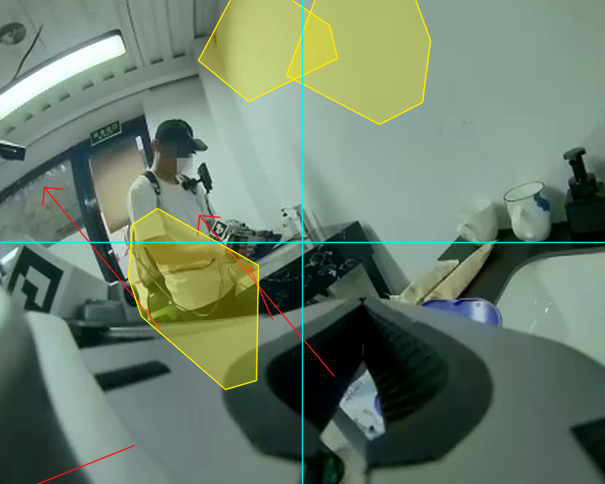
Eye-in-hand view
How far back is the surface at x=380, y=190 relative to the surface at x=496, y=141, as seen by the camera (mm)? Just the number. 358
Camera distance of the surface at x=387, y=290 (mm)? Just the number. 863
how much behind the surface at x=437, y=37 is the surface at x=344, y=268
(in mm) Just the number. 555
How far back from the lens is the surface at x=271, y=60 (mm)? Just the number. 814
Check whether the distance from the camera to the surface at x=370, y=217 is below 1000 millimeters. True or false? True.
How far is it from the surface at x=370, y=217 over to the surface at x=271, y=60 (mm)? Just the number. 835
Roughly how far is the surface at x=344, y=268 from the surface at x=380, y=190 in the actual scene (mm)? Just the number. 313
